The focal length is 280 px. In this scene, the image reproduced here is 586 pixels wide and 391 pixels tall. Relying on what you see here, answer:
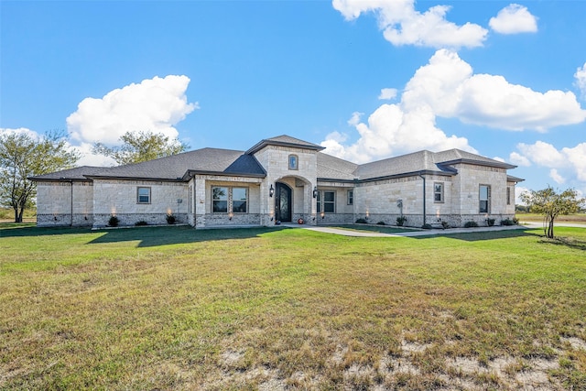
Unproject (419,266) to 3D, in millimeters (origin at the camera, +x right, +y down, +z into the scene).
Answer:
(3085, 1738, 6801)

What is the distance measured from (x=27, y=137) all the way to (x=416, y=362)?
3553 centimetres

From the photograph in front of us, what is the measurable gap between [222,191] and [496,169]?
60.6ft

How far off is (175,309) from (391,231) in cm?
1320

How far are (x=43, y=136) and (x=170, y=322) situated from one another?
1312 inches

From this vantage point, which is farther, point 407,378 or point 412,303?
point 412,303

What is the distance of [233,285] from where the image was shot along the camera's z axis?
5.28 meters

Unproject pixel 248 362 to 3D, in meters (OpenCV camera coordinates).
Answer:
(-0.45, 1.68, 2.82)

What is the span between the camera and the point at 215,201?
709 inches

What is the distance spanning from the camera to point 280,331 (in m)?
3.45

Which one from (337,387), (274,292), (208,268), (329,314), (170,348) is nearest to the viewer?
(337,387)

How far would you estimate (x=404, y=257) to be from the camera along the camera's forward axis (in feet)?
26.2

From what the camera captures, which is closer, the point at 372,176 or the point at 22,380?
the point at 22,380

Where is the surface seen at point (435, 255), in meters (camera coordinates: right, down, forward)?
(4.23, 1.77, 8.30)

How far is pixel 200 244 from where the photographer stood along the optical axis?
10398mm

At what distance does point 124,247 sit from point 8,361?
7179mm

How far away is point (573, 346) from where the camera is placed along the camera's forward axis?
3164 mm

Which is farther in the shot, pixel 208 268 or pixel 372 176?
pixel 372 176

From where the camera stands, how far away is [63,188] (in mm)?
19672

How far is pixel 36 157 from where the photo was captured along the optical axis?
26078 mm

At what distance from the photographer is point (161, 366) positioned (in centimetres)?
274

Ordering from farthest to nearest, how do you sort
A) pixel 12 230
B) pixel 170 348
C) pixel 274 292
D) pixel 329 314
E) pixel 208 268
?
pixel 12 230 → pixel 208 268 → pixel 274 292 → pixel 329 314 → pixel 170 348

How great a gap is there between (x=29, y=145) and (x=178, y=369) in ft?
109
